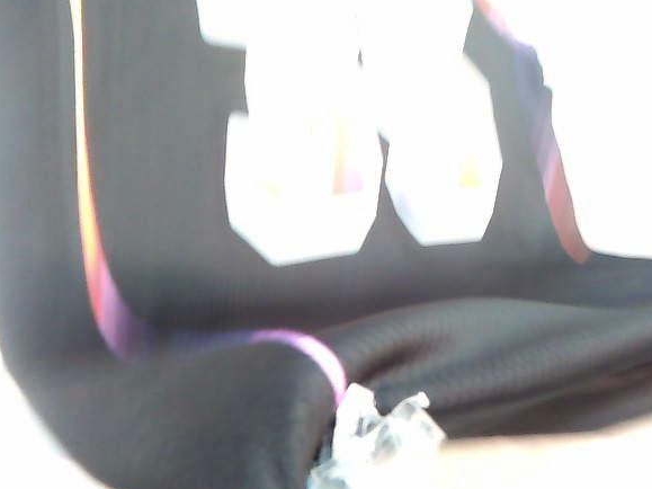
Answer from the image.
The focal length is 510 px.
How far from the camera would you say point <396, 276> is in meters?
0.319 meters
Give me the depth of point <72, 352>. I need it in meters.
0.219 meters
Find the distance between point <264, 251> and the camera. I need it in meters.
0.282 meters
Say how far point <366, 277> is from point <15, 0>. I need it in meters.
0.223 meters
Q: distance between point <264, 251> and point <396, 276> in meters?
0.088 meters
How far does point <72, 352> sit from point <161, 143> in meters?
0.113 meters
If I'm looking through this camera, how far away is point <15, 0> in meters?
0.239 meters
I want to know how far point <366, 277> is from the camera. I need it in meters.
0.308 meters
